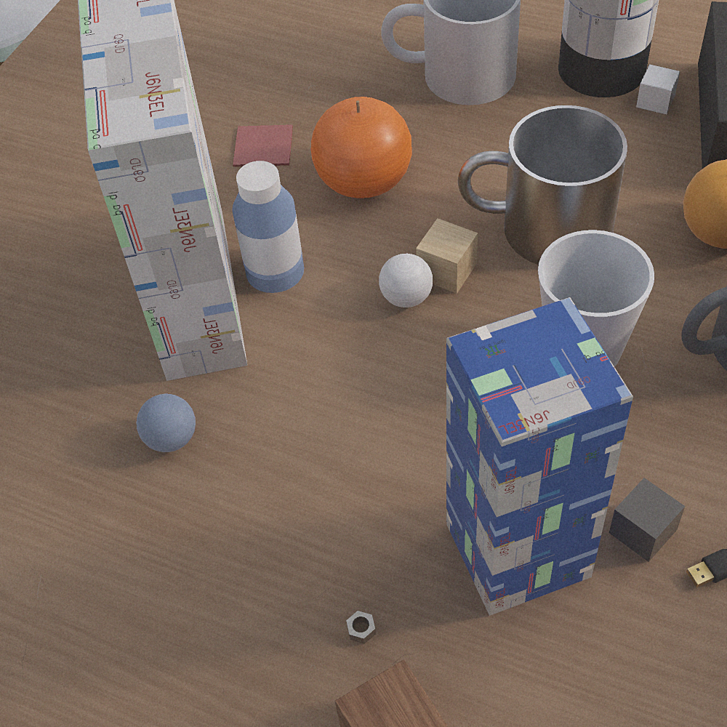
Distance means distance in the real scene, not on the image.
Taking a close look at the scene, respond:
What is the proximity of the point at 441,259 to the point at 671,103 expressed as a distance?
0.924 feet

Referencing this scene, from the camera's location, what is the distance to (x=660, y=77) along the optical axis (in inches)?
37.08

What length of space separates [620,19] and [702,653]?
1.658 ft

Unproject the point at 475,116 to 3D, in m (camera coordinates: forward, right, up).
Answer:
(0.966, 0.096, 0.211)

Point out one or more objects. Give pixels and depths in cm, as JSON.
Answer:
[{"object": "block", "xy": [448, 254], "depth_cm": 82.9}, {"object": "nut", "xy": [358, 619], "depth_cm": 69.4}]

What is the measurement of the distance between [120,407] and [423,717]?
1.062ft

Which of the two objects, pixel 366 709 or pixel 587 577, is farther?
pixel 587 577

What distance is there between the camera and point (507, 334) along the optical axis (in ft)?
1.882

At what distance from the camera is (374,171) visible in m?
0.867

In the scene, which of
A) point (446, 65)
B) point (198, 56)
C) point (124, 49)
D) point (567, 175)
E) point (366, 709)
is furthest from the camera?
point (198, 56)

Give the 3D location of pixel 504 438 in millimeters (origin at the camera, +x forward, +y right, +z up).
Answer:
(537, 67, -36)

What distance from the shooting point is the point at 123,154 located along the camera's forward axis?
64.5cm

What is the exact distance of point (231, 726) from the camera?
26.15 inches

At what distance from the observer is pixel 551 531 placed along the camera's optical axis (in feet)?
2.075

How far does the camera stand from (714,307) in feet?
2.403

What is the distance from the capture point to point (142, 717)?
67.1 cm

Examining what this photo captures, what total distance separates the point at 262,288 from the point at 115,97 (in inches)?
9.12

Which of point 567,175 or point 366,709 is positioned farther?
point 567,175
